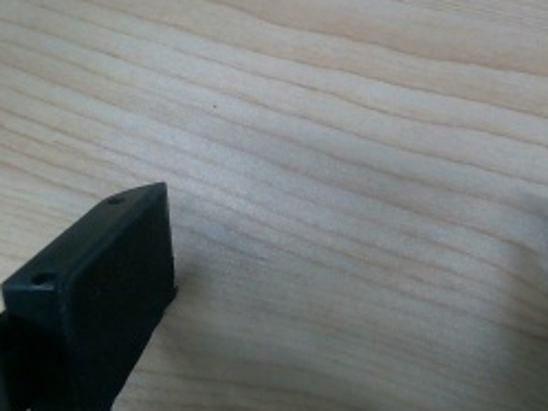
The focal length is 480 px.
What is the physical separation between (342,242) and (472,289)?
0.03 m

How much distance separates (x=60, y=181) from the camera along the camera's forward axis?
4.63 inches

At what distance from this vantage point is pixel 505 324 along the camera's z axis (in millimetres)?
93

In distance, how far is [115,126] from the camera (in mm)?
123

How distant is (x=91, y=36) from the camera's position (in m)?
0.14

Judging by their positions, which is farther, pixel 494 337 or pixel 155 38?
pixel 155 38

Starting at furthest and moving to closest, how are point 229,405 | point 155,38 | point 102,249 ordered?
point 155,38
point 229,405
point 102,249

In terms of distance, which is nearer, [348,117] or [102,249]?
[102,249]

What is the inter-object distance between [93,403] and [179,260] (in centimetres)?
4.3

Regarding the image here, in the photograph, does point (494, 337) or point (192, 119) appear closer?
point (494, 337)

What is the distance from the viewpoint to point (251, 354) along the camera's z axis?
0.10 metres

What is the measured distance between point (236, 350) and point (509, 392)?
5.3 cm

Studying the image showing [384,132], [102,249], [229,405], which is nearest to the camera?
[102,249]

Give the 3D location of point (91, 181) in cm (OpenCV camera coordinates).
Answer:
(-4.3, -0.6, 11.7)

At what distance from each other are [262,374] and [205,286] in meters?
0.02

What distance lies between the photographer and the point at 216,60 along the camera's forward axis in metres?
0.13

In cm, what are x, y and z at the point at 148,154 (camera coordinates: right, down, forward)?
(-3.0, -1.2, 11.9)

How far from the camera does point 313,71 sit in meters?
0.13

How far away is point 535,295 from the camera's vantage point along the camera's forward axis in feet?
0.31

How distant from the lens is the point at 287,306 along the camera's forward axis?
99 millimetres

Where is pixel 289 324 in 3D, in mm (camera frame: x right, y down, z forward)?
(3, 24, 98)

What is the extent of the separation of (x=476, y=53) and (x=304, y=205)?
6.5cm

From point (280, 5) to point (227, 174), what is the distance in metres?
0.06
